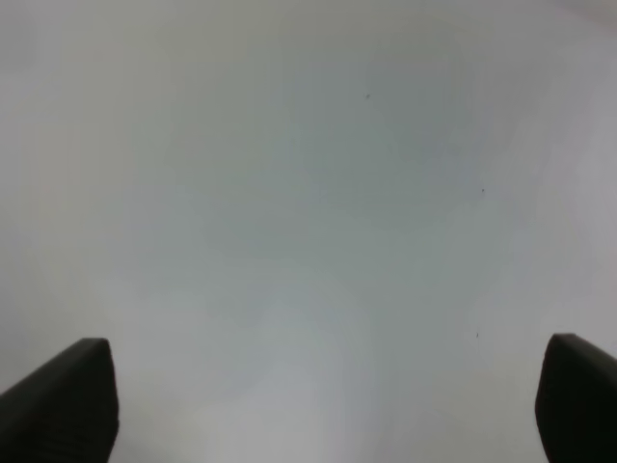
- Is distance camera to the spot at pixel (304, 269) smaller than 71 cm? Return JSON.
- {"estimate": true}
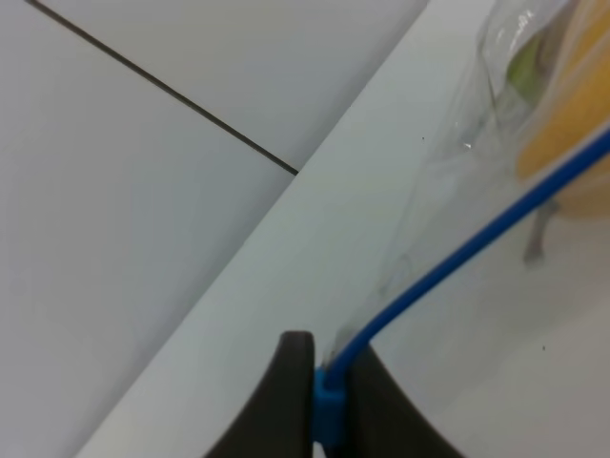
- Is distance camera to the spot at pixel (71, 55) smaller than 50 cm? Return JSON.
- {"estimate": true}
